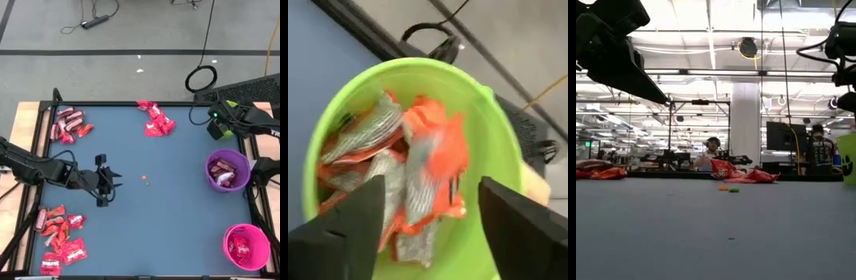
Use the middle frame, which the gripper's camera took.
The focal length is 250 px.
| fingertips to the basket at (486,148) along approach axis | 8.3 cm |
